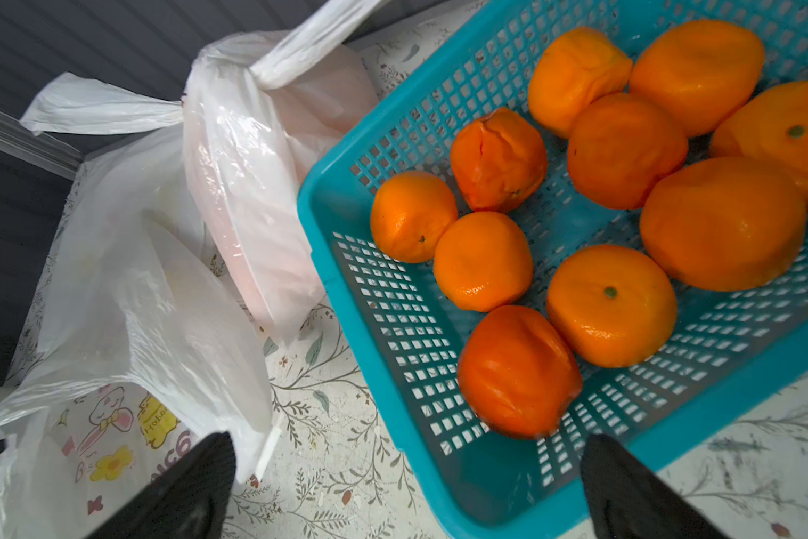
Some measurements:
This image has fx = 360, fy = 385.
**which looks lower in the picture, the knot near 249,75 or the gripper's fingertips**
the gripper's fingertips

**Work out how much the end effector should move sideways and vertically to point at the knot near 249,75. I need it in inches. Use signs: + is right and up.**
[-4.7, +3.1]

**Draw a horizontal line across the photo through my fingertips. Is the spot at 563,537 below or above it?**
below

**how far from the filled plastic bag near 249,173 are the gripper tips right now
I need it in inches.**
9.2

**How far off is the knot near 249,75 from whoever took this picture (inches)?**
10.2

